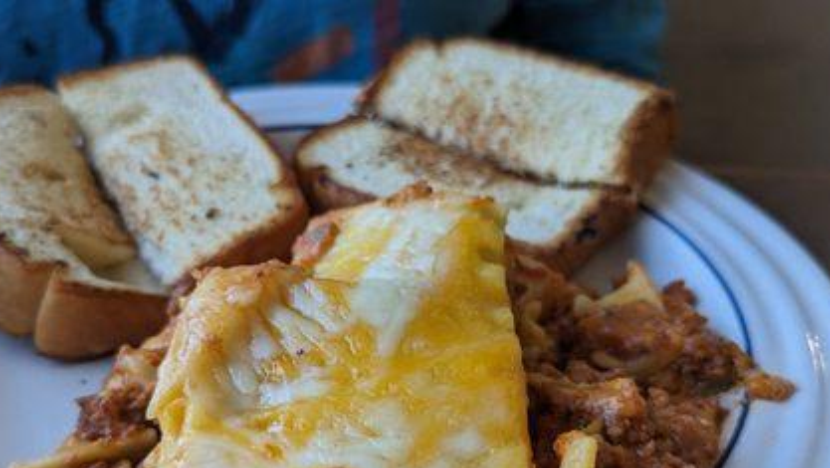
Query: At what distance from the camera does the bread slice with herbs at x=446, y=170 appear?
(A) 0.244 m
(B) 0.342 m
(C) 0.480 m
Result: (C)
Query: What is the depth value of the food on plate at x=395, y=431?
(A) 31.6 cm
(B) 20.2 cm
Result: (A)
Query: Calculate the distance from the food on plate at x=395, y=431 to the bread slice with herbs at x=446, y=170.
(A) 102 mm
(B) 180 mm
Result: (B)
